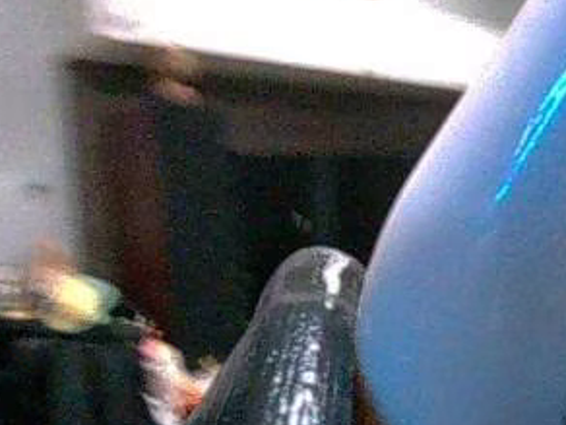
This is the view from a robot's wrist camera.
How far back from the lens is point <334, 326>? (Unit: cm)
7.2 cm
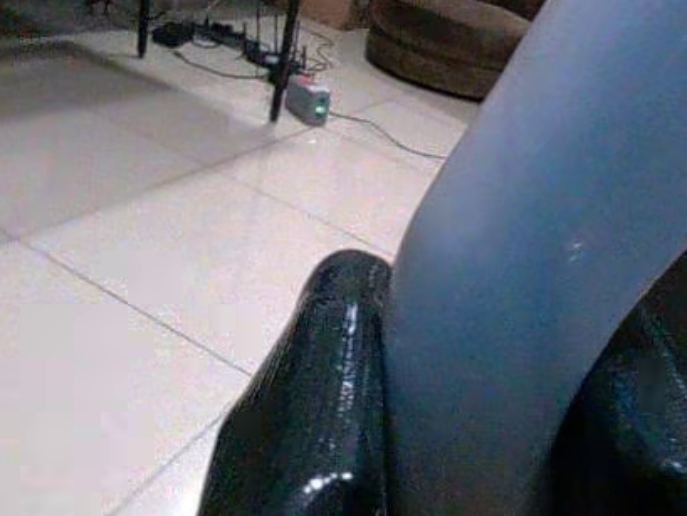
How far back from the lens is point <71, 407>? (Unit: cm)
91.0 cm
